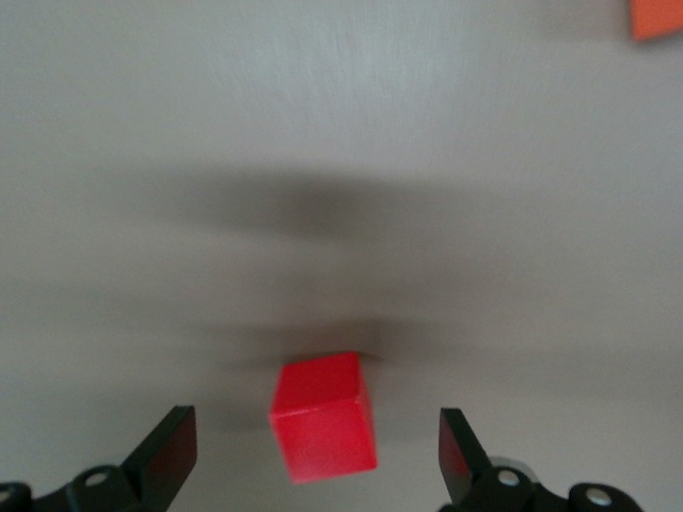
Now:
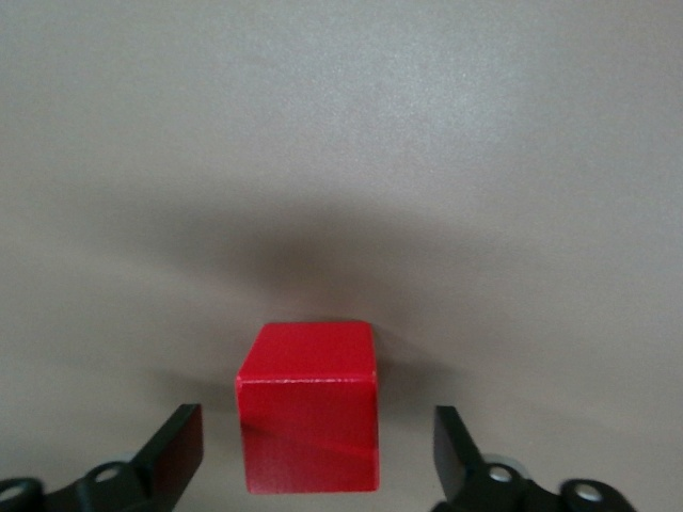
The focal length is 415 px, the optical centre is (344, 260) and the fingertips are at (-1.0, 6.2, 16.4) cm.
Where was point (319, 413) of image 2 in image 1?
[327, 430]
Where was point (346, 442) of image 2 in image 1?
[348, 445]
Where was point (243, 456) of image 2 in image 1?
[284, 465]
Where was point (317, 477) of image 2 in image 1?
[334, 470]
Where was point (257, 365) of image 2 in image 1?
[282, 402]
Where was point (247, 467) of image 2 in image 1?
[288, 471]
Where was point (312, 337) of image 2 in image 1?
[317, 372]
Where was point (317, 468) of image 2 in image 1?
[332, 465]
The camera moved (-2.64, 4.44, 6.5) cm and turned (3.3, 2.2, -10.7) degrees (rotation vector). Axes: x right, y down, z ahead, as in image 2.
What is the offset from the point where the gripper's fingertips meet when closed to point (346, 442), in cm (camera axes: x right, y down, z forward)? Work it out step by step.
In image 1: (348, 445)
Lens distortion: small
With the camera's turn undone = (348, 445) rotated by (-3.3, -2.2, 10.7) degrees = (294, 471)
Disparity in x = 294 − 346 = -52 px
Pixels from centre = 294 − 344 = -50 px
Depth = (focal length × move right − pixels from centre × move ahead) / disparity = (415 × (-2.64) − (-50) × 6.5) / (-52) = (-1095.6 − (-325)) / (-52) = -770.6 / (-52) = 14.8 cm
Right of the camera = (x − centre x) × depth / focal length = (346 − 344) × 14.8 / 415 = 0.1 cm
Down from the camera = (y − centre y) × depth / focal length = (442 − 260) × 14.8 / 415 = 6.5 cm
From the fingertips = (right, down, depth) − fingertips = (0.1, 6.5, 14.8) − (-1.0, 6.2, 16.4) = (1.1, 0.3, -1.6) cm
Is that point where the fingertips would close? yes
